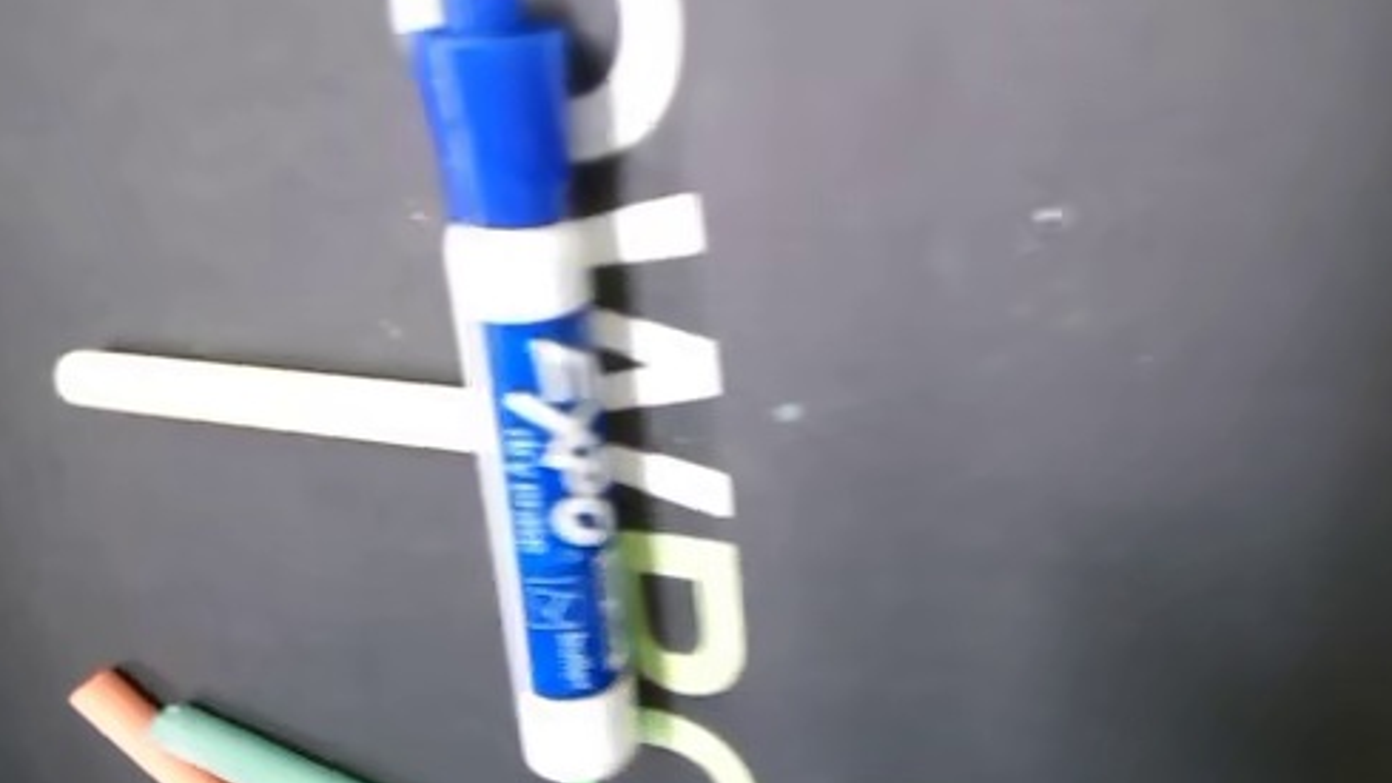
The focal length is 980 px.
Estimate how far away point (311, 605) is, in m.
0.186
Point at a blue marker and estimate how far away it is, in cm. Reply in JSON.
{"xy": [488, 69], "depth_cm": 11.5}
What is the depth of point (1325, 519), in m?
0.128
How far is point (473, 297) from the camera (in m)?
0.128
